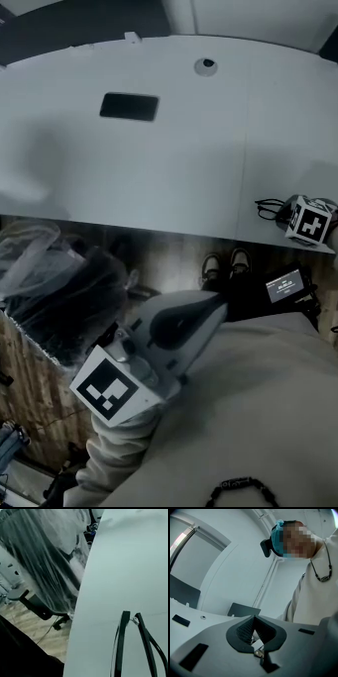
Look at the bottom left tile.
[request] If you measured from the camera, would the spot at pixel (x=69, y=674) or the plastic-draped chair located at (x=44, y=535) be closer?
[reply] It looks like the spot at pixel (x=69, y=674) is nearer.
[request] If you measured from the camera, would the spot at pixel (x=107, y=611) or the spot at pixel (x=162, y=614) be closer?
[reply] It looks like the spot at pixel (x=162, y=614) is nearer.
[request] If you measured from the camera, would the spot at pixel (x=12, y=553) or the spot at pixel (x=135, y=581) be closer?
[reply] It looks like the spot at pixel (x=135, y=581) is nearer.
